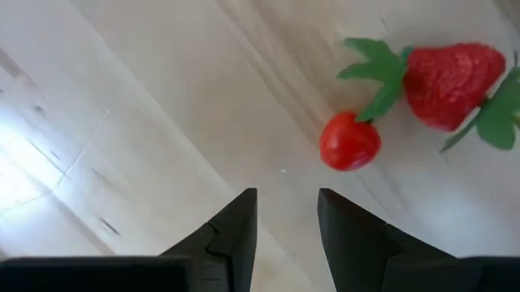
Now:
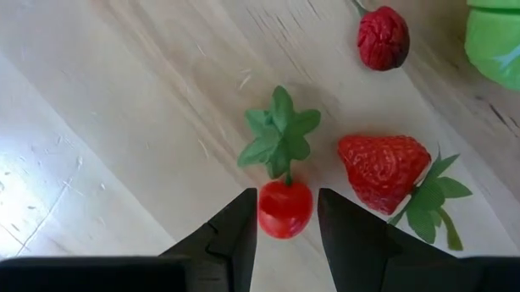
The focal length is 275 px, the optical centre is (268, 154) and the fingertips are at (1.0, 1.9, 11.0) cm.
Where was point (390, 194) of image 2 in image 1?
[458, 104]
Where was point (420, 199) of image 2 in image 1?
[491, 111]
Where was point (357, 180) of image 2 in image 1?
[419, 96]
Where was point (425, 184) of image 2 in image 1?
[497, 95]
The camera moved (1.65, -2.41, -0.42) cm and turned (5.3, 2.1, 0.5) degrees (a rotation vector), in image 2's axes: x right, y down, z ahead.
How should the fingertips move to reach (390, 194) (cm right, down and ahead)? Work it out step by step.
Match in image 1: (458, 104)
Lens distortion: small
With the camera's turn undone = (458, 104) rotated by (-5.3, -2.1, -0.5) degrees = (441, 129)
Disparity in y = 129 - 194 = -65 px
Pixels from centre = 129 - 154 = -25 px
Depth = (focal length * move down - pixels from centre * move ahead) / disparity = (275 * (-2.41) - (-25) * (-0.42)) / (-65) = (-662.75 - 10.5) / (-65) = -673.25 / (-65) = 10.4 cm
Right of the camera = (x - centre x) * depth / focal length = (390 - 268) * 10.4 / 275 = 4.6 cm
Down from the camera = (y - centre y) * depth / focal length = (194 - 154) * 10.4 / 275 = 1.5 cm
Offset = (right, down, depth) - fingertips = (4.6, 1.5, 10.4) - (1.0, 1.9, 11.0) = (3.6, -0.4, -0.6) cm
Would closing now pinch that exact spot? maybe
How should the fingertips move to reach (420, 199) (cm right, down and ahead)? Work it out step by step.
Match in image 1: (491, 111)
Lens distortion: small
With the camera's turn undone = (491, 111) rotated by (-5.3, -2.1, -0.5) degrees = (472, 136)
Disparity in y = 136 - 199 = -63 px
Pixels from centre = 136 - 154 = -18 px
Depth = (focal length * move down - pixels from centre * move ahead) / disparity = (275 * (-2.41) - (-18) * (-0.42)) / (-63) = (-662.75 - 7.56) / (-63) = -670.31 / (-63) = 10.6 cm
Right of the camera = (x - centre x) * depth / focal length = (420 - 268) * 10.6 / 275 = 5.9 cm
Down from the camera = (y - centre y) * depth / focal length = (199 - 154) * 10.6 / 275 = 1.7 cm
Offset = (right, down, depth) - fingertips = (5.9, 1.7, 10.6) - (1.0, 1.9, 11.0) = (4.9, -0.2, -0.4) cm
Would closing now pinch that exact spot? maybe
